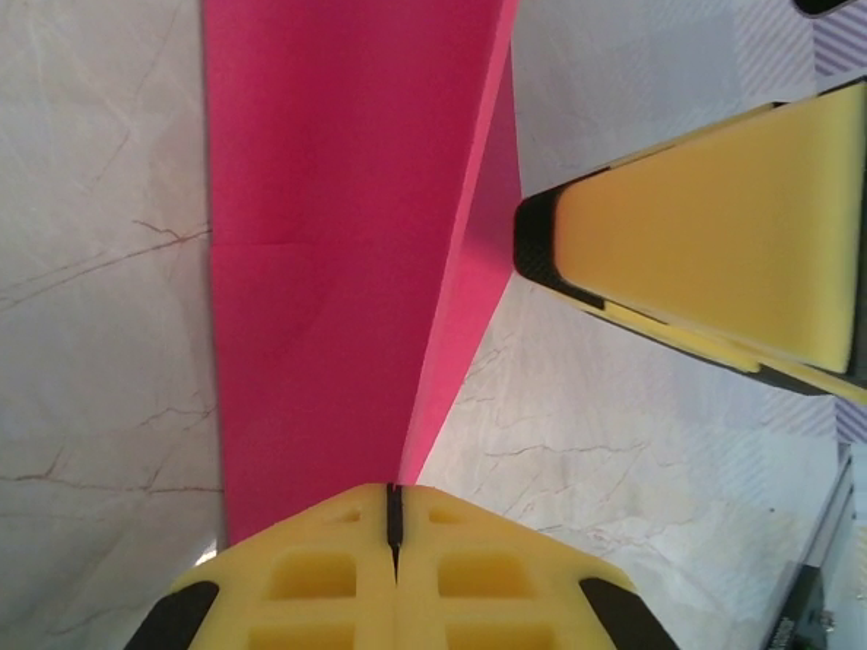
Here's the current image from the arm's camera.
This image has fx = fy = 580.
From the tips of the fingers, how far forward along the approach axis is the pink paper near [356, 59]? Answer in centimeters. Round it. 3 cm
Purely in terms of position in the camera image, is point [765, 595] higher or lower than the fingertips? lower
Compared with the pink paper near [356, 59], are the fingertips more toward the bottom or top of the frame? bottom
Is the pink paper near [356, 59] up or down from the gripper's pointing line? up
